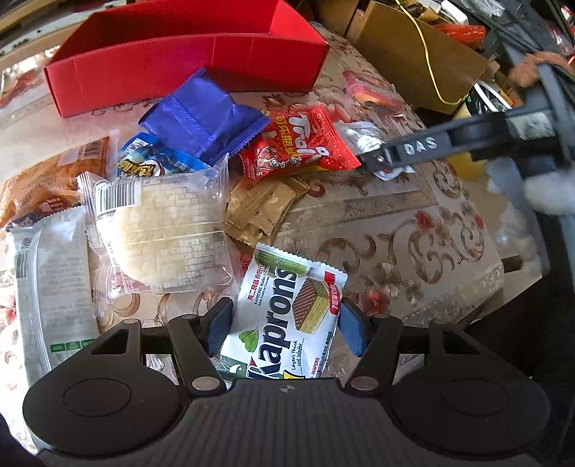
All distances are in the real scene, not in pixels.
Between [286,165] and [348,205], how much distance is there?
6.3cm

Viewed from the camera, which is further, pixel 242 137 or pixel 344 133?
pixel 344 133

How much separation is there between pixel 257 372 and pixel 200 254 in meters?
0.06

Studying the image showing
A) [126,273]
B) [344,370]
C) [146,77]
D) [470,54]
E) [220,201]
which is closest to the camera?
[126,273]

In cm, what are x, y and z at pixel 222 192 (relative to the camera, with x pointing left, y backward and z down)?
(3.5, -14.3, -2.7)

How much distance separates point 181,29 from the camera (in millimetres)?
274

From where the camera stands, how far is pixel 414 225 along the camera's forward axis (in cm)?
23.1

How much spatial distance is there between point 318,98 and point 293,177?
132mm

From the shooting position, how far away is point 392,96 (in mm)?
278

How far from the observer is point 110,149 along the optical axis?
0.577ft

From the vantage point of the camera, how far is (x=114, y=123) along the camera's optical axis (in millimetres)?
194

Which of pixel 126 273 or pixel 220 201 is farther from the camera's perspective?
pixel 220 201

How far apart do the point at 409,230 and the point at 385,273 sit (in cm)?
5.4

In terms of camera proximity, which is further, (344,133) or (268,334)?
(344,133)

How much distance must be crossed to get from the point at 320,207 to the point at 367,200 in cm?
4.8

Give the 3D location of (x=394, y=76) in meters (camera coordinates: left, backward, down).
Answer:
(-0.243, -0.494, -0.379)

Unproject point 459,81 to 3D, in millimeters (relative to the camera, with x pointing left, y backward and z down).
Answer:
(-464, -517, -434)

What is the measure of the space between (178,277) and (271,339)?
0.179 feet

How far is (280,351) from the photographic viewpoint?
12.5cm

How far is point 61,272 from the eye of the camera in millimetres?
120

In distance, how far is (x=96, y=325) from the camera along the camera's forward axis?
5.00 inches

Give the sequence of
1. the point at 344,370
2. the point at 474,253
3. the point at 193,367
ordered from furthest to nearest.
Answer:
the point at 474,253
the point at 344,370
the point at 193,367

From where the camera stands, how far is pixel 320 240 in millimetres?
198
